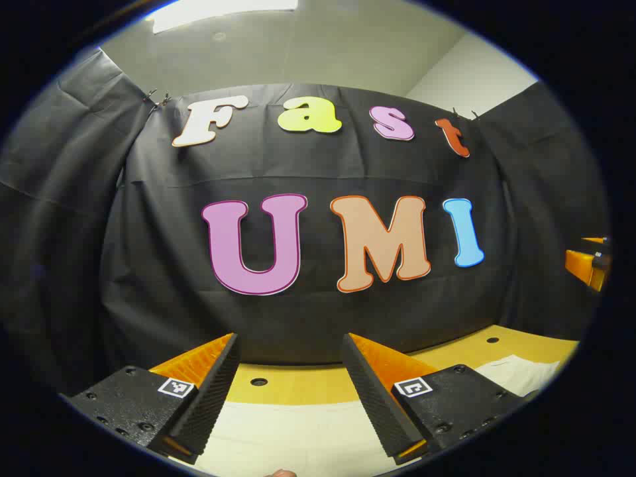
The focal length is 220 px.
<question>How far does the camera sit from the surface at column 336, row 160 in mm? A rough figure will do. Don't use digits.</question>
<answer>six hundred twenty-one millimetres</answer>
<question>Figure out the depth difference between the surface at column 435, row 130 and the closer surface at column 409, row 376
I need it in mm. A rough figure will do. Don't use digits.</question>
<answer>six hundred fifteen millimetres</answer>
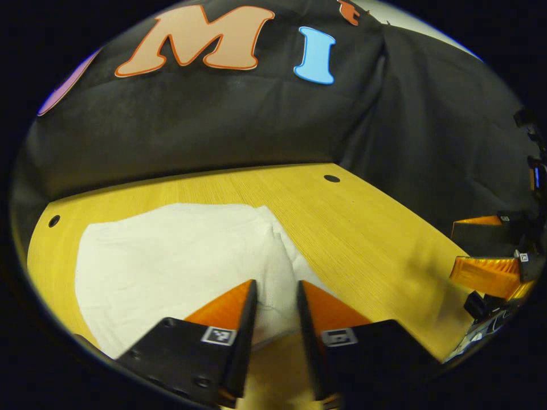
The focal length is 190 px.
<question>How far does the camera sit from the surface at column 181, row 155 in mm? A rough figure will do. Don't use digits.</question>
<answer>four hundred thirty-five millimetres</answer>
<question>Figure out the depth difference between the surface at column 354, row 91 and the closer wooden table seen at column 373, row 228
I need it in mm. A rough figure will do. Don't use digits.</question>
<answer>one hundred thirty millimetres</answer>
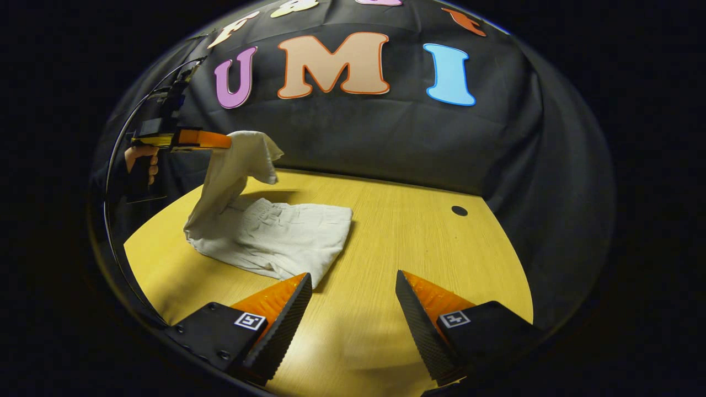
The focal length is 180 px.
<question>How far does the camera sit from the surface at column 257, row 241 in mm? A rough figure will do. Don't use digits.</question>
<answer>two hundred eighty-two millimetres</answer>
